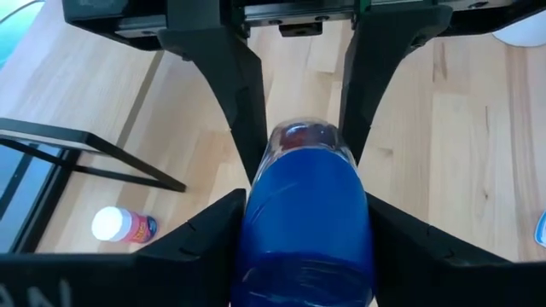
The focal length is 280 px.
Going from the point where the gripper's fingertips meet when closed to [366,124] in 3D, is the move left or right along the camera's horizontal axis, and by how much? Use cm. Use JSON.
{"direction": "right", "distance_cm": 3.2}

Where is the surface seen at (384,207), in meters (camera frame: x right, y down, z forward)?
(0.034, 0.016, 0.087)

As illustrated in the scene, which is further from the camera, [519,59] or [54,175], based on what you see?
[54,175]

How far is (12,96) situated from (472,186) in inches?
21.38

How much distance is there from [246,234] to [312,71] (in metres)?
0.388

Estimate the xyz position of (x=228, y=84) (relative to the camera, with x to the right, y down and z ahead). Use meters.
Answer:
(-0.021, -0.032, 0.124)

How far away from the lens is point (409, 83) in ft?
1.301

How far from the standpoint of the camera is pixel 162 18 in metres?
0.118

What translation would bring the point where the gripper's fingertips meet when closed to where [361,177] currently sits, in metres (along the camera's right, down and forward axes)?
(0.103, 0.010, 0.253)

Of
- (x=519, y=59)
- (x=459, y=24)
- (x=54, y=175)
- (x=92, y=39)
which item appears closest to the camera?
(x=459, y=24)

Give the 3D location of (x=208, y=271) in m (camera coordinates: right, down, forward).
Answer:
(-0.016, 0.027, 0.065)

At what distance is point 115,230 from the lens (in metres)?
0.309

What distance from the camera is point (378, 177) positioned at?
36.0cm

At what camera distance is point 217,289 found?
0.071m

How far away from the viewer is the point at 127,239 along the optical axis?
330 mm

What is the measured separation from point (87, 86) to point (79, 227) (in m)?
0.225

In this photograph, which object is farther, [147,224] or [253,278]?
[147,224]

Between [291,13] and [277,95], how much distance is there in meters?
0.307

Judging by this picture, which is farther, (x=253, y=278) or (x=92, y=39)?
(x=92, y=39)

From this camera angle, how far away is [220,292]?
2.93 inches

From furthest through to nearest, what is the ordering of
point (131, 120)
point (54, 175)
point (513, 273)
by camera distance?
point (54, 175) > point (131, 120) > point (513, 273)

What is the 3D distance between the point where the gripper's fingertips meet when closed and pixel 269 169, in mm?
23

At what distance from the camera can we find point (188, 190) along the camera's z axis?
0.395 metres

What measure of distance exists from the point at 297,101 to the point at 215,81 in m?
0.301

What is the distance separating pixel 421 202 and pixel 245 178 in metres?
0.231

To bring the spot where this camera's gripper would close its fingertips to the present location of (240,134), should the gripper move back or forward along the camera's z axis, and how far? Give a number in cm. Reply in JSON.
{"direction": "forward", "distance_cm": 2.2}

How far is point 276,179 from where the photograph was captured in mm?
89
